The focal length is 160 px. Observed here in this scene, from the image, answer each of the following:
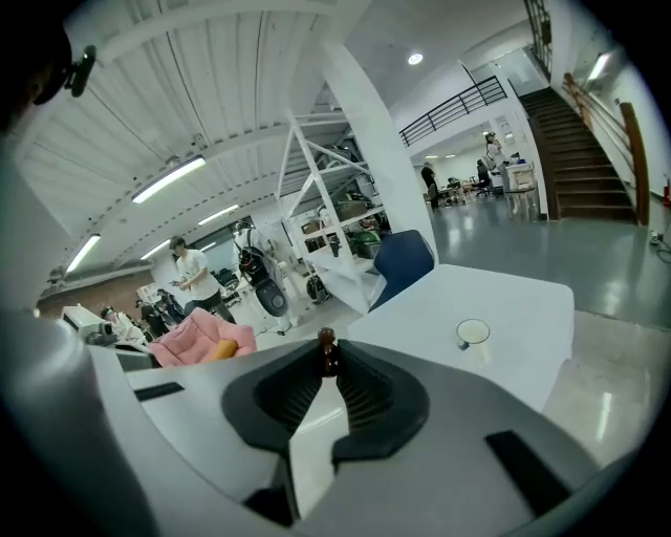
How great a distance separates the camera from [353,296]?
1929 millimetres

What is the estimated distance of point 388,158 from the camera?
1.042 m

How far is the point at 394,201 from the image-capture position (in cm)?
116.3

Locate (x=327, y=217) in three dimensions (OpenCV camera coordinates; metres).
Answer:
(-0.063, -0.448, 1.427)

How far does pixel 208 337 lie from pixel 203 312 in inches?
10.07

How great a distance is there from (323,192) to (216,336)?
5.123 ft

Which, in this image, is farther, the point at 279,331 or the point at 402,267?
the point at 279,331

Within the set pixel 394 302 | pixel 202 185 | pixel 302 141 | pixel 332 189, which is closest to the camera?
pixel 394 302

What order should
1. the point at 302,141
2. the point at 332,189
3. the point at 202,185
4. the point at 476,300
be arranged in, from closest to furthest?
1. the point at 476,300
2. the point at 302,141
3. the point at 332,189
4. the point at 202,185

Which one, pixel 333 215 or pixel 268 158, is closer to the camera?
pixel 333 215

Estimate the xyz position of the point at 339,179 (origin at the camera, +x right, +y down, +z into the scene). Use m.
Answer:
(0.049, -0.906, 1.545)

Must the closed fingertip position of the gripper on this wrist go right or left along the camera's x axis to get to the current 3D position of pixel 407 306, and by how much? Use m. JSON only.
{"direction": "right", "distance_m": 0.308}

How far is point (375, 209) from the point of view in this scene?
52.37 inches

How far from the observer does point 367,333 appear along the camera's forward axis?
0.577 m

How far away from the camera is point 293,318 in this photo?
212.1 cm

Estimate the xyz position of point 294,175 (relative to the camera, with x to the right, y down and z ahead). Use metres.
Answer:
(-0.567, -1.272, 2.021)

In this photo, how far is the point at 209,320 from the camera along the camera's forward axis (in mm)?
1245

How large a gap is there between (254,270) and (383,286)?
157.5 cm

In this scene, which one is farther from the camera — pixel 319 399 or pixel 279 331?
pixel 279 331

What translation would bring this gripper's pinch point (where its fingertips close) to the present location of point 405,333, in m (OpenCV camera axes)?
(0.253, 0.180, 0.396)

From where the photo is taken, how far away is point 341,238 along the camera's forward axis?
118.9 cm

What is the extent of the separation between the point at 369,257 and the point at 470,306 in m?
1.065

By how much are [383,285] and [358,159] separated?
1178 mm

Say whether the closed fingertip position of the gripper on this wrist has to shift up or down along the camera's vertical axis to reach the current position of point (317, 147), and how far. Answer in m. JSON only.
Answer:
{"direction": "up", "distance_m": 0.949}

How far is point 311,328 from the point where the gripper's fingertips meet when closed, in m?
2.000

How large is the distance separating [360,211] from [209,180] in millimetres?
3551

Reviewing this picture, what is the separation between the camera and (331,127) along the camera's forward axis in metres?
1.181
